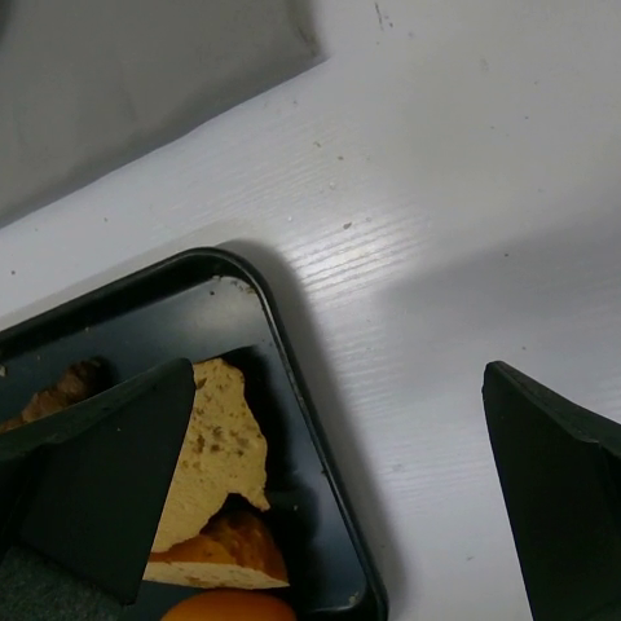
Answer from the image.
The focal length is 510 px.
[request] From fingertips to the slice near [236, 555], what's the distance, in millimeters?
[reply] roughly 164 mm
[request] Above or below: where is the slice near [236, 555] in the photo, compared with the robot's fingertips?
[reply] below
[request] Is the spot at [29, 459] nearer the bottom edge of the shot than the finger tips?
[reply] yes
